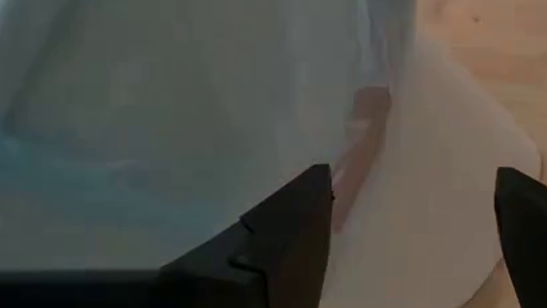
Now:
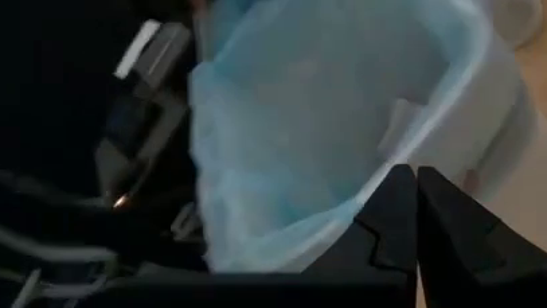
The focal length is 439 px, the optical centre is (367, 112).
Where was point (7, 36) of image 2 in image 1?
out of view
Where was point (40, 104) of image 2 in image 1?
out of view
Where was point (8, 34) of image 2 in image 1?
out of view
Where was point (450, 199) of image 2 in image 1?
on the gripper
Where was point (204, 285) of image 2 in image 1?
on the gripper
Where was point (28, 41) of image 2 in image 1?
out of view
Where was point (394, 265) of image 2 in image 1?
on the gripper
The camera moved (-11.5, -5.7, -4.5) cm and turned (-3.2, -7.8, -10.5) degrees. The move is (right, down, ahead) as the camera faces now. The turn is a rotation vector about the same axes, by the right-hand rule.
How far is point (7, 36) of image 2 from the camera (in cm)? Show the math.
Same point in image 1: out of view, so can't triangulate
Estimated depth ≈ 173.0 cm
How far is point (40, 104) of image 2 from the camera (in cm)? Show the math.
Same point in image 1: out of view, so can't triangulate
Estimated depth ≈ 170.4 cm
